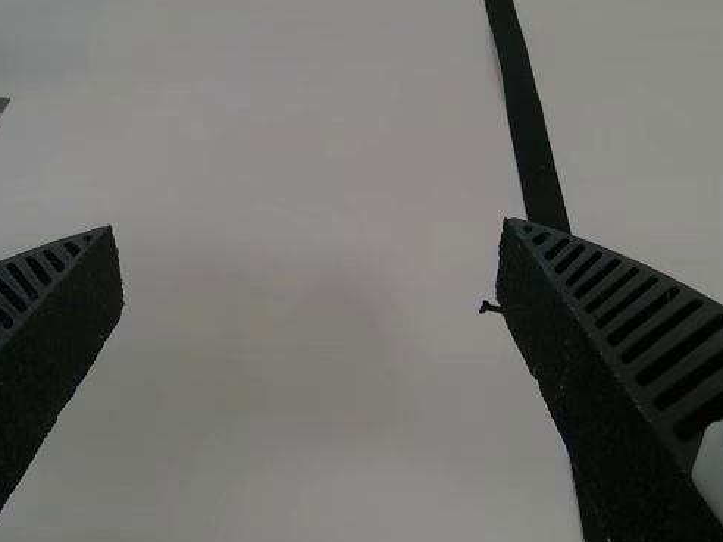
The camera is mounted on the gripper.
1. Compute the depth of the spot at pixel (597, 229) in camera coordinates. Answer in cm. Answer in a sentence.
The range from the camera to the spot at pixel (597, 229) is 33.8 cm.
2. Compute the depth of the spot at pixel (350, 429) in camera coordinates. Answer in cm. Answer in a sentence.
The range from the camera to the spot at pixel (350, 429) is 26.9 cm.
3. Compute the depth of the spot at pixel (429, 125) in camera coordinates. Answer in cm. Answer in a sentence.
The range from the camera to the spot at pixel (429, 125) is 38.7 cm.
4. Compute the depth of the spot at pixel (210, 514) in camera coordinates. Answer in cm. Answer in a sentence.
The range from the camera to the spot at pixel (210, 514) is 24.7 cm.
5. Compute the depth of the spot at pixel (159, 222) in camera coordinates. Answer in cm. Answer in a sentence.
The range from the camera to the spot at pixel (159, 222) is 33.5 cm.
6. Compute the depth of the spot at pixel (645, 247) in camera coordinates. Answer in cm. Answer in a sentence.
The range from the camera to the spot at pixel (645, 247) is 33.2 cm.
